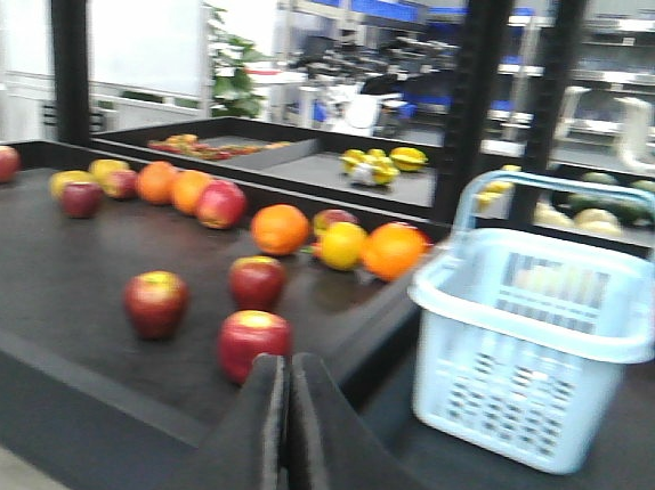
Query: In this image, is the basket less than 20 centimetres from the tips of the fingers? Answer in JSON.
Result: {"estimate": false}
